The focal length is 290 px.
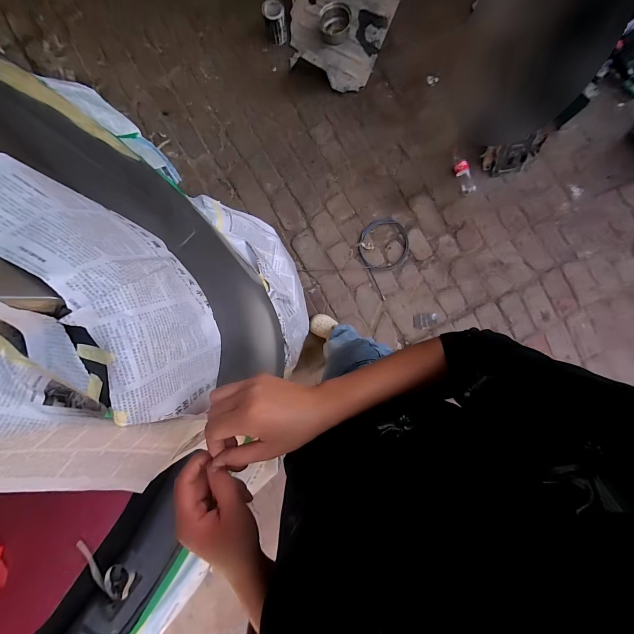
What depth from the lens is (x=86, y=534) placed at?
0.750 metres

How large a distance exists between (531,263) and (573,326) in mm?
377

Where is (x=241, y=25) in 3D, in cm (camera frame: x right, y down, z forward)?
(-38.9, -149.1, 147.4)

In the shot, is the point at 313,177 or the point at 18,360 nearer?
the point at 18,360

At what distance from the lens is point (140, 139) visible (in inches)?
30.28

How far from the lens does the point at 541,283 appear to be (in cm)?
140.1

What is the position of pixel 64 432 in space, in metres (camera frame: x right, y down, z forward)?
(-0.288, 0.131, 0.328)

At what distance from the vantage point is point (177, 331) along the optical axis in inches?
12.89

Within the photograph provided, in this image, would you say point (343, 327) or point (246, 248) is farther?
point (343, 327)

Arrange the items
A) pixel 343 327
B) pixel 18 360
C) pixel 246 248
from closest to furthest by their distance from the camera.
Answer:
pixel 18 360 < pixel 246 248 < pixel 343 327

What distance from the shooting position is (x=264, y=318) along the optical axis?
24.41 inches

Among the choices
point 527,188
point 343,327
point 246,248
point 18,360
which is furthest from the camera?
point 527,188

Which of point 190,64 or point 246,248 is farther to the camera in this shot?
point 190,64

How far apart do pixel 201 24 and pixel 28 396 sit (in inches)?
78.72

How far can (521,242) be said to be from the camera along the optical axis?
1.405m

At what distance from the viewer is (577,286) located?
139.5 centimetres

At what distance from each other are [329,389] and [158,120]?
180.6 cm

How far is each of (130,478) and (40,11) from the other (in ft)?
8.043

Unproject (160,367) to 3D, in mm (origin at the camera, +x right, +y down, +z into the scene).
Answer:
(-166, 53, 305)

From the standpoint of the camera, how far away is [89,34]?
59.09 inches

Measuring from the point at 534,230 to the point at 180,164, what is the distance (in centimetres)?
181.2

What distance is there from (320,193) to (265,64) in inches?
27.99

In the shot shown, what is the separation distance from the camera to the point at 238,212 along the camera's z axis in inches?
38.24
